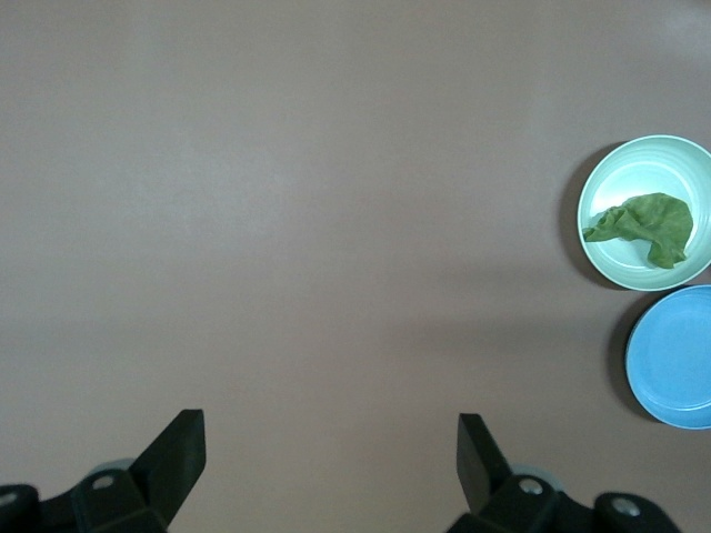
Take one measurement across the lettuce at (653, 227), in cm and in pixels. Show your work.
True size: about 11.7 cm
Edge pixels: (606, 210), (687, 240)
Size in pixels = sqrt((687 - 606)^2 + (240 - 210)^2) = 86 px
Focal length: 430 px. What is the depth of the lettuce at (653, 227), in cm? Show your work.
Distance from the camera = focal length * true size / size in pixels = 430 * 11.7 / 86 = 58.5 cm
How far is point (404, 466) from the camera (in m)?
0.604
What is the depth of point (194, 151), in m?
0.560
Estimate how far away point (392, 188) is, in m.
0.567
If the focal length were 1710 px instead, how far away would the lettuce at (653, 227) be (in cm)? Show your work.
Distance from the camera = focal length * true size / size in pixels = 1710 * 11.7 / 86 = 232.6 cm
